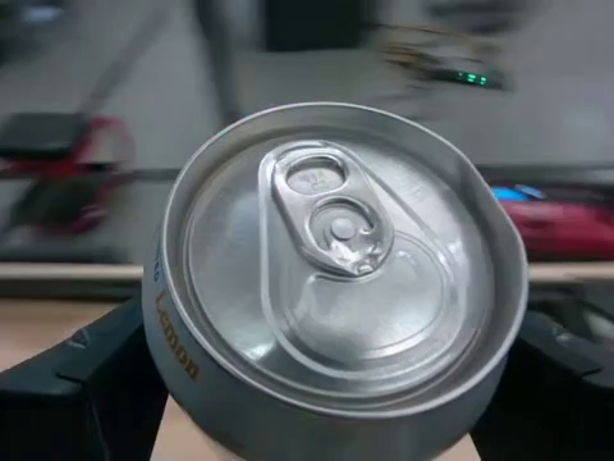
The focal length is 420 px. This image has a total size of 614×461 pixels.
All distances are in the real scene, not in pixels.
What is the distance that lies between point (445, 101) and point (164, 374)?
7.363 ft

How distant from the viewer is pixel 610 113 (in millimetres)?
1962

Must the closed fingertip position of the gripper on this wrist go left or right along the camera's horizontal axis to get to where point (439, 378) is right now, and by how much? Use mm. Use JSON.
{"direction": "right", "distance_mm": 17}

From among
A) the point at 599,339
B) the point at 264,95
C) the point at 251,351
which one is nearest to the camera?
the point at 251,351

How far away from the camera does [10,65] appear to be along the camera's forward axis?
8.726ft

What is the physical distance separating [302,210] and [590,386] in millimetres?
47

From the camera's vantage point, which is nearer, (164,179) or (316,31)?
(164,179)

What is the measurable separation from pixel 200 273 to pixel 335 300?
22 mm

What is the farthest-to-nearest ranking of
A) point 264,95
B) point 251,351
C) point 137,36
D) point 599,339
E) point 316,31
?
point 137,36 → point 316,31 → point 264,95 → point 599,339 → point 251,351

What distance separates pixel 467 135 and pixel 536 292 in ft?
5.666

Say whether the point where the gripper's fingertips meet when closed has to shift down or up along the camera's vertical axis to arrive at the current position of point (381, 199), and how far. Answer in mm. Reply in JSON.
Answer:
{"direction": "up", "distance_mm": 23}

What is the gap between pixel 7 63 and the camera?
269.2 cm

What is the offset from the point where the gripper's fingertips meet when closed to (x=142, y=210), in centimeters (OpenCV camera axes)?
(-67.7, -10.0, 154.3)

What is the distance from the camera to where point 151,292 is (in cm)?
6.8

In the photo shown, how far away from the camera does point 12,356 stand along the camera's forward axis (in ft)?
1.095

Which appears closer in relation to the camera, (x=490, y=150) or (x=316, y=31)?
(x=490, y=150)

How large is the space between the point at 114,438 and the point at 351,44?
271.0cm

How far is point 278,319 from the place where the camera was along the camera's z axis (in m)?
0.061

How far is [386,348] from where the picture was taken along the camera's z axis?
2.36 inches

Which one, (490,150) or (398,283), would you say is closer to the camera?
(398,283)

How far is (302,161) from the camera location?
70 millimetres

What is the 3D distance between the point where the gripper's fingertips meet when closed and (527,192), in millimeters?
1072

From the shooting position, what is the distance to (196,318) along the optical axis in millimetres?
63

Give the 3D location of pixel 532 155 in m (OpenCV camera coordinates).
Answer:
(0.942, -0.314, 1.803)

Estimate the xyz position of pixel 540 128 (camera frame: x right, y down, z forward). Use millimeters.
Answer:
(1035, -453, 1916)

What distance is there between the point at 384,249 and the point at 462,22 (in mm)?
3039

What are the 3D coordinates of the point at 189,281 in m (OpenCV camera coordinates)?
(-0.019, 0.008, 0.065)
